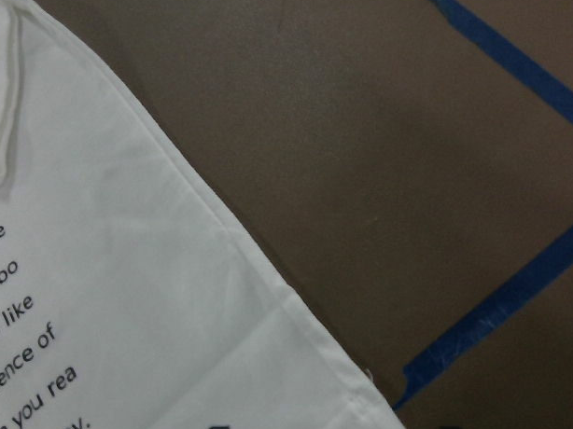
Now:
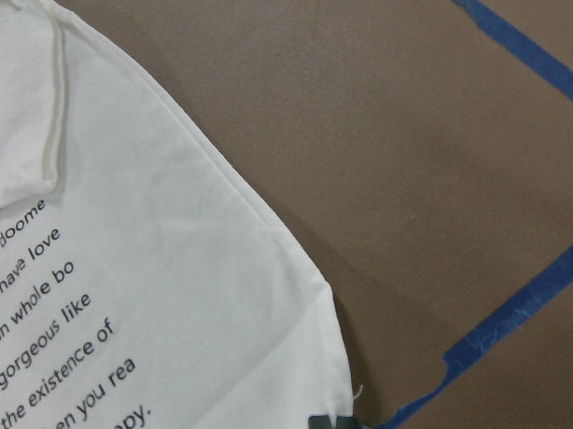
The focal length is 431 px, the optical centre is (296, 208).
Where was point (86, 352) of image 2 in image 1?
[25, 358]
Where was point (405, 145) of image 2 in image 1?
[370, 143]
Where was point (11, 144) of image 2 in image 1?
out of view
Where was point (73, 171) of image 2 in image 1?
[22, 164]
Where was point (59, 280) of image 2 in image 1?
[1, 280]
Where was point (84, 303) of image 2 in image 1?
[26, 306]
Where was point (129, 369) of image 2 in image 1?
[69, 378]
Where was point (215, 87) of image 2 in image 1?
[175, 79]
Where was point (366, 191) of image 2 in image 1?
[328, 191]
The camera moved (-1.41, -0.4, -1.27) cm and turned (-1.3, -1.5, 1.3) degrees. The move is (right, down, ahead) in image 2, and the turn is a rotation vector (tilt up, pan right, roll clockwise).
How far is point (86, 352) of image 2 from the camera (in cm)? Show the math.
Match in image 1: (25, 358)
Lens distortion: small
With the camera's turn undone = (25, 358) rotated by (1.3, 1.5, -1.3) degrees = (46, 351)
Parallax in x = 46 − 86 = -40 px
Pixels from centre = 46 − 296 = -250 px
Depth = (focal length × move right − pixels from centre × move ahead) / parallax = (431 × (-1.41) − (-250) × (-1.27)) / (-40) = (-607.71 − 317.5) / (-40) = -925.21 / (-40) = 23.1 cm
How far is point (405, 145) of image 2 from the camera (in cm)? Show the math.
Match in image 1: (370, 143)
Lens distortion: small
With the camera's turn undone = (370, 143) rotated by (1.3, 1.5, -1.3) degrees = (380, 131)
Parallax in x = 380 − 405 = -25 px
Pixels from centre = 380 − 296 = 84 px
Depth = (focal length × move right − pixels from centre × move ahead) / parallax = (431 × (-1.41) − 84 × (-1.27)) / (-25) = (-607.71 − (-106.68)) / (-25) = -501.03 / (-25) = 20.0 cm
